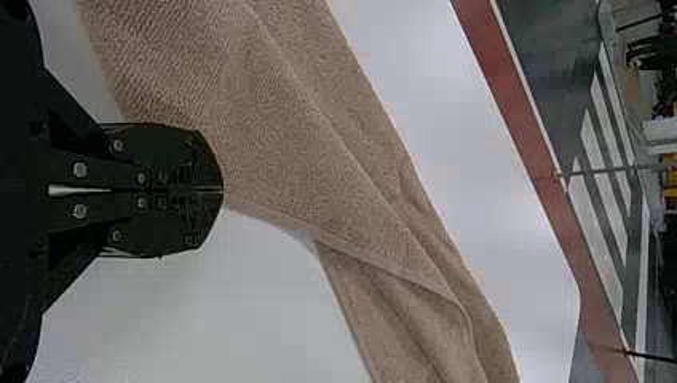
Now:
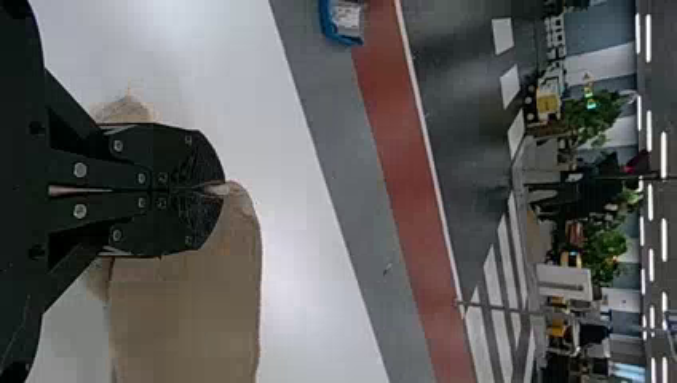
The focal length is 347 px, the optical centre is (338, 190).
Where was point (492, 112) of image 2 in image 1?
out of view
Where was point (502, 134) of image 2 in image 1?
out of view
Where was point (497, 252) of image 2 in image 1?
[594, 118]
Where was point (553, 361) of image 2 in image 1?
[671, 224]
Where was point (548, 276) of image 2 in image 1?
[658, 133]
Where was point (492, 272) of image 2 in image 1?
[591, 138]
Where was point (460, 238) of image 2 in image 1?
[549, 108]
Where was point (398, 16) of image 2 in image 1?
out of view
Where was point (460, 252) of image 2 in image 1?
[552, 123]
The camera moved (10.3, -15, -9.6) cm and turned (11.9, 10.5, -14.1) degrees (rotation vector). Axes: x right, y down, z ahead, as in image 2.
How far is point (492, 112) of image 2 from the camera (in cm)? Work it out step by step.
Match in image 1: out of view, so can't triangulate
Estimated depth ≈ 521.6 cm
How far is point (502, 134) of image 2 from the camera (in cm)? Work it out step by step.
Match in image 1: out of view, so can't triangulate
Estimated depth ≈ 569.1 cm
